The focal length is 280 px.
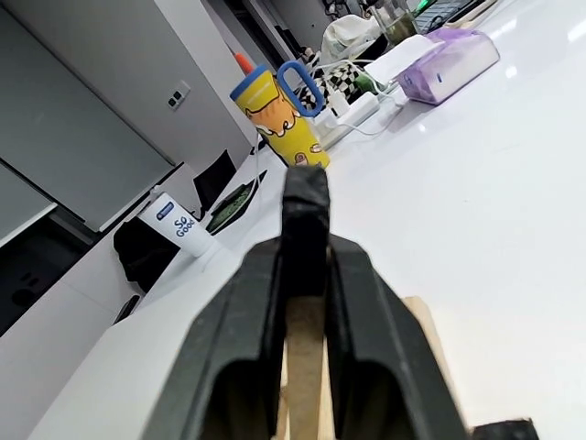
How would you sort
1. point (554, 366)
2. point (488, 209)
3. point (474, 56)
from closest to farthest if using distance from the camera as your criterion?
point (554, 366), point (488, 209), point (474, 56)

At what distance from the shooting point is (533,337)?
0.138 meters

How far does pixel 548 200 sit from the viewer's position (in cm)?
18.4

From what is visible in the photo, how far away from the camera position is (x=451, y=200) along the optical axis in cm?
24.5

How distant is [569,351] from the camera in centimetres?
12.5

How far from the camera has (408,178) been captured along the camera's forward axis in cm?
31.8

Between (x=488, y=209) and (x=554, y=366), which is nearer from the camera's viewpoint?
(x=554, y=366)

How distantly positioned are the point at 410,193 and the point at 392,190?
0.106 feet

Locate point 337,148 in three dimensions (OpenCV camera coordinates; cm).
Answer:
(8.1, -17.5, 57.9)

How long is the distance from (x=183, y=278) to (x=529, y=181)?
0.653 m

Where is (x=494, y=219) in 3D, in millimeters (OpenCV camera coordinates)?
(142, -10, 202)

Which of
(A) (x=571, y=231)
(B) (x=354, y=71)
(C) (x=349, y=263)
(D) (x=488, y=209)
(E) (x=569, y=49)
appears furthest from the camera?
(B) (x=354, y=71)

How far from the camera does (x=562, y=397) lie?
116 millimetres

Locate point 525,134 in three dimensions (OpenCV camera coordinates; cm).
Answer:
(19.8, -8.6, 24.3)

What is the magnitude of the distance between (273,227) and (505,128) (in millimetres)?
350

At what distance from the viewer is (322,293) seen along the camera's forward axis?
81mm

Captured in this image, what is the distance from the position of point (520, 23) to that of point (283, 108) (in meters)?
0.380

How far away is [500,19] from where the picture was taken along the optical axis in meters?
0.473

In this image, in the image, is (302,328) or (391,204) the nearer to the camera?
(302,328)

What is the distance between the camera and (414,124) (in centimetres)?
41.3

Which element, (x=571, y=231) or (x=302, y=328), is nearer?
(x=302, y=328)

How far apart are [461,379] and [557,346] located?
0.046m

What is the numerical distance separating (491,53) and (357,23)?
1.230 metres
